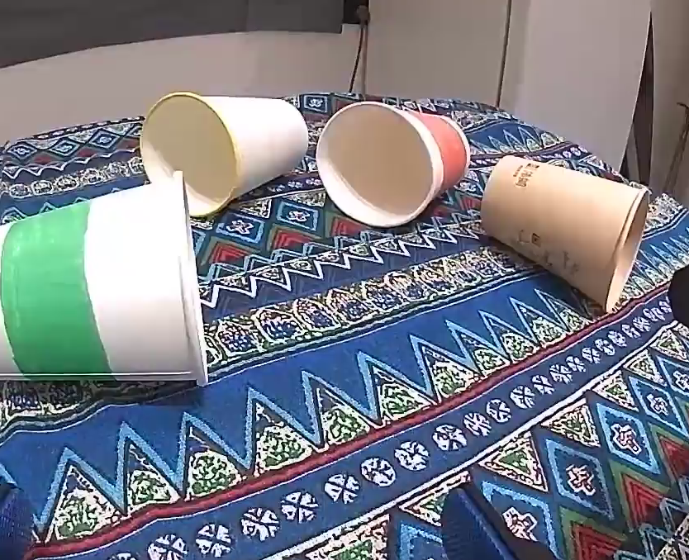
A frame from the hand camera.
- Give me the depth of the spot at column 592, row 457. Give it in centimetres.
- 17.4 cm
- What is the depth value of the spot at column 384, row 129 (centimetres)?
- 27.6 cm
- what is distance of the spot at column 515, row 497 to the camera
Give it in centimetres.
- 15.5 cm
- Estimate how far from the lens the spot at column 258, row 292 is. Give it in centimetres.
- 22.8 cm
